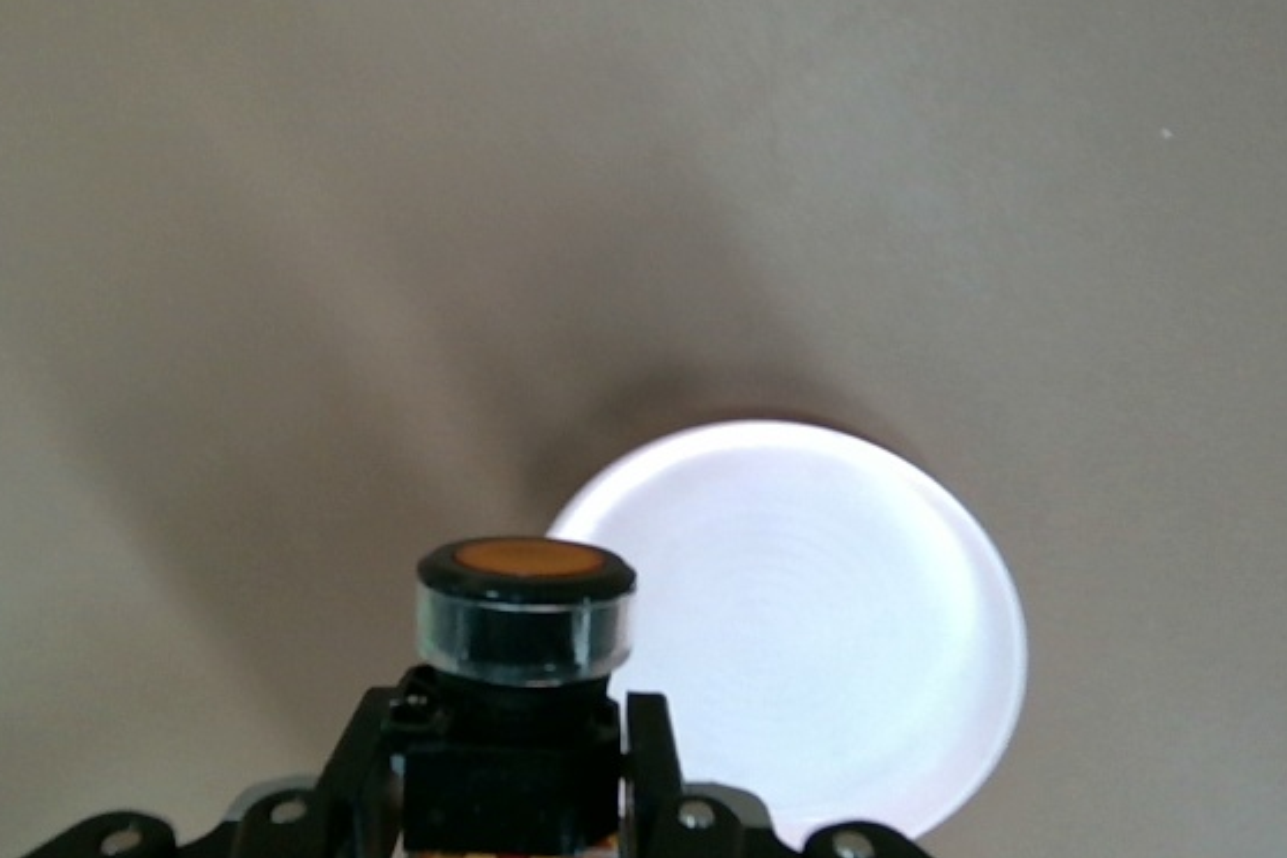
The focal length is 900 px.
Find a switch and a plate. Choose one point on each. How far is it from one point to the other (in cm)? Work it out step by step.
Switch: pixel (520, 637), depth ≈ 12.5 cm
Plate: pixel (826, 651), depth ≈ 34.7 cm
Gap across the image ≈ 12.0 cm
Depth gap = 34.7 − 12.5 = 22.2 cm
Total distance = √(gap across the image² + depth gap²) = √(12.0² + 22.2²) = 25.2 cm
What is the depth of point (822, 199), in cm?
31.3
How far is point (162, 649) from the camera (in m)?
0.410
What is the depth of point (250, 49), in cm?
33.9
